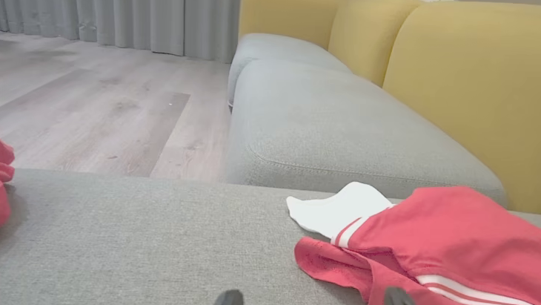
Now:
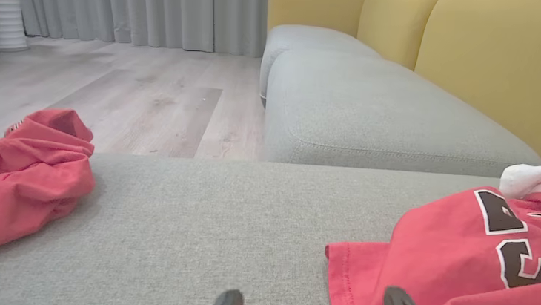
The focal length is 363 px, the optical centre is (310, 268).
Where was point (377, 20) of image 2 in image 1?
[348, 34]
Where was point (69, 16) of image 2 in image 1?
[31, 11]
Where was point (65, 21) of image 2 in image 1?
[27, 16]
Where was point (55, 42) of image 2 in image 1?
[14, 37]
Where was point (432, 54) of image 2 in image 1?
[399, 71]
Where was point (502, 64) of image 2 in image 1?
[466, 87]
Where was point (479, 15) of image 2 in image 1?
[444, 36]
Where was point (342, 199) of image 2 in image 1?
[292, 231]
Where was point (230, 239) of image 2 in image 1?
[162, 280]
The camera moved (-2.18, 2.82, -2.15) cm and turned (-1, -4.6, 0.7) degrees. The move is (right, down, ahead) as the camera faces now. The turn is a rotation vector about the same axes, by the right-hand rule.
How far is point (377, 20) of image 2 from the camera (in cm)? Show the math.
In image 1: (348, 34)
Lens distortion: small
With the camera's turn undone = (348, 34) rotated by (1, 4.6, -0.7) degrees = (375, 22)
Shift in x = 375 − 377 = -2 px, too small to triangulate
Depth ≈ 202.8 cm
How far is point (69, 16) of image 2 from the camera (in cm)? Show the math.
In image 1: (31, 11)
Lens distortion: too large to triangulate
Depth ≈ 303.8 cm
